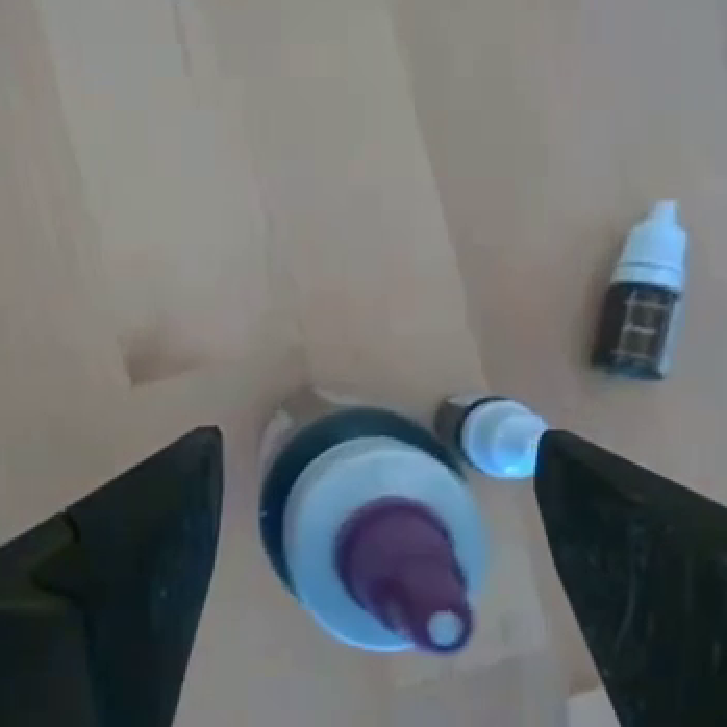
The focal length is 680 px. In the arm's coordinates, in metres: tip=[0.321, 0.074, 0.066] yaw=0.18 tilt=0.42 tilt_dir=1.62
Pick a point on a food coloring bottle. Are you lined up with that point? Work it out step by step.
Food coloring bottle: pixel (365, 530)
Where the gripper would land: (376, 463)
Offset right in the picture: about -0.004 m
Offset up in the picture: about -0.007 m
Picture right, in the arm's axes = (cos(yaw), sin(yaw)) = (cos(0.18), sin(0.18)) = (0.984, 0.179)
Picture up, in the arm's axes = (-sin(yaw), cos(yaw)) = (-0.179, 0.984)
Move = offset right * picture right + offset up * picture up = -0.004 * (0.984, 0.179) + (-0.007) * (-0.179, 0.984) = (-0.003, -0.008) m
Target = tip + move = (0.321, 0.074) + (-0.003, -0.008) = (0.318, 0.066) m
Length of the move = sqrt((-0.003)^2 + (-0.008)^2) = 0.009 m
Lined up (within 0.02 m)? 0.009 < 0.02, so yes
